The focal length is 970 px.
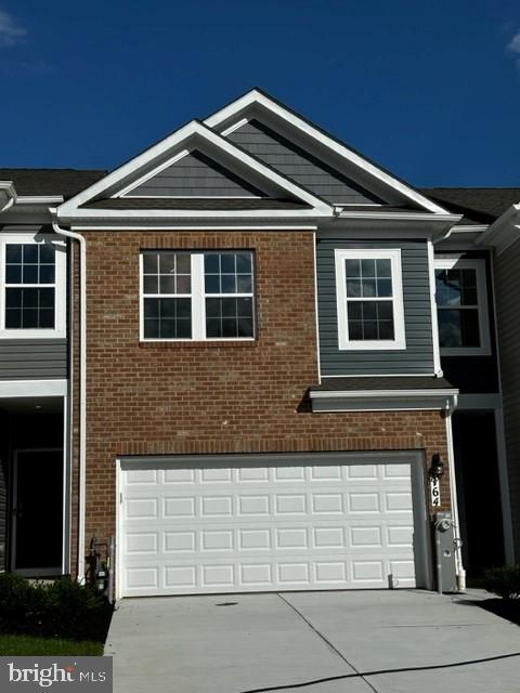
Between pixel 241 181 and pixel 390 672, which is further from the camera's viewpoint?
pixel 241 181

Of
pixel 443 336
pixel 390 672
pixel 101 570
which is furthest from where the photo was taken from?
pixel 443 336

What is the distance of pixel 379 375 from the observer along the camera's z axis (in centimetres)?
1587

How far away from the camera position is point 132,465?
1506cm

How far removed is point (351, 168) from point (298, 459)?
5.18m

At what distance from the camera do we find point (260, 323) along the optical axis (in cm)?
1551

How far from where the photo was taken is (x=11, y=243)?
1572 centimetres

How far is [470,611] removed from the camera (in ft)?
42.3

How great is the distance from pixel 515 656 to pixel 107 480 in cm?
694

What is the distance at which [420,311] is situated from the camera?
16141 mm

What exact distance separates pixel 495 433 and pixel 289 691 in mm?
9666

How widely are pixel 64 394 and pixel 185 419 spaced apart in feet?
6.36

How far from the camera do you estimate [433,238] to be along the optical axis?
54.9 feet

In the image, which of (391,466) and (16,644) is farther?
(391,466)

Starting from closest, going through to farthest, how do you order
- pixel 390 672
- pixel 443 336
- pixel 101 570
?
pixel 390 672
pixel 101 570
pixel 443 336

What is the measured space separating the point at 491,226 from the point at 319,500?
5698mm

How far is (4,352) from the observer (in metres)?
15.4

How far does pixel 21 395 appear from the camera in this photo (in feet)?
50.2

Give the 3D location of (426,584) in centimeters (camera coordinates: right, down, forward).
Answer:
(258, 368, 1509)

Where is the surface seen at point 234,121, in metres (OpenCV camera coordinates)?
(-0.46, -4.03, 17.47)

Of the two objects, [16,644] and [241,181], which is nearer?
[16,644]

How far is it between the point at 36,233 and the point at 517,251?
8073 millimetres

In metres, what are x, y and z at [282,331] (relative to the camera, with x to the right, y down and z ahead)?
(0.35, -0.23, 15.53)
